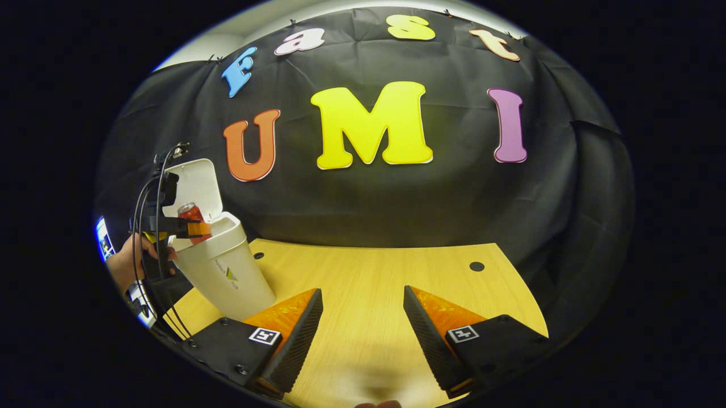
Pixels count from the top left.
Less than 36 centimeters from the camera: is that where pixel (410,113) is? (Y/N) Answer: N
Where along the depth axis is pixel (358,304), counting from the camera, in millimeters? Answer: 449 millimeters
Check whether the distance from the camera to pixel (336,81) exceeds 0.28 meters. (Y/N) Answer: Y
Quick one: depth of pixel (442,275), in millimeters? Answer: 530 millimeters
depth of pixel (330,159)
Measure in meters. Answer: 0.573 meters
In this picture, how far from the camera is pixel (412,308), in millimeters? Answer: 116 millimeters
